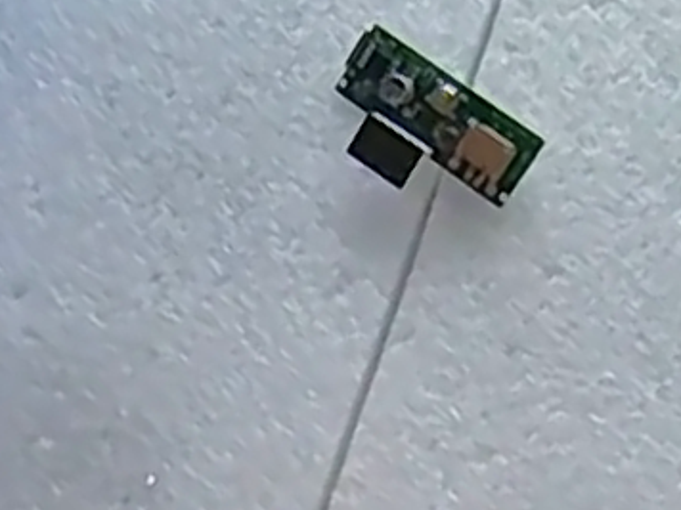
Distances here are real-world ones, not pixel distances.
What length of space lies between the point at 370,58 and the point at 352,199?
26 mm

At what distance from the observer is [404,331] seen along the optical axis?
200 millimetres

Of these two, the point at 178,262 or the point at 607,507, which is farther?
the point at 178,262

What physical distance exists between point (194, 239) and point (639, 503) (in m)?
0.088

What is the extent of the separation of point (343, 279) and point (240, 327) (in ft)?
0.064

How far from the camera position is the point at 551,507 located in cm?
18.9

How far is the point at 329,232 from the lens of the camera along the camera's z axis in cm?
20.8

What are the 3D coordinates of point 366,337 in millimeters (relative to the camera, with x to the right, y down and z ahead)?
(4, 14, 200)

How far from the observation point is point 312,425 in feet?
0.646

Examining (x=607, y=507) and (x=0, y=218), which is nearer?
(x=607, y=507)

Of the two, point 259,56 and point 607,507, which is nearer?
point 607,507

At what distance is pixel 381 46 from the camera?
210 millimetres

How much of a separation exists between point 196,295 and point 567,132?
0.234 feet

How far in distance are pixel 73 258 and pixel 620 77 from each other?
103mm

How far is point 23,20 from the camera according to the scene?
0.751 ft

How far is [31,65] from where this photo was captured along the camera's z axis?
22.3 cm

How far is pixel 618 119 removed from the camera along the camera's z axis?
0.208 meters

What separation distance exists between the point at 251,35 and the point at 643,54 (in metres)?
0.073

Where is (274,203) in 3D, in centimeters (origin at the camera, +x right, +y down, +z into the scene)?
(-1.2, -0.9, 21.1)

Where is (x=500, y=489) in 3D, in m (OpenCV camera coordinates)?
(0.026, 0.038, 0.191)

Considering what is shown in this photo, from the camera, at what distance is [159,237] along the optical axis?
0.692 feet
